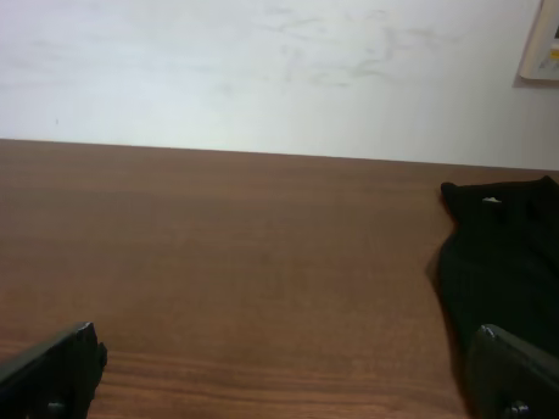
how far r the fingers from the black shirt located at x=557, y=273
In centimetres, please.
~40 centimetres
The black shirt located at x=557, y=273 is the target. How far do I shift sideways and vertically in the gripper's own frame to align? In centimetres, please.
right 27 centimetres / down 16 centimetres
